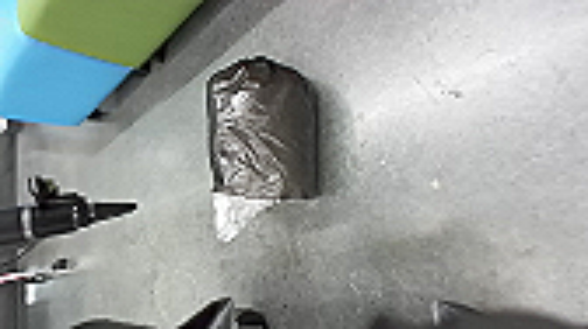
The real-world width of the dark trash bag at (260, 92) is close to 9.0 inches.
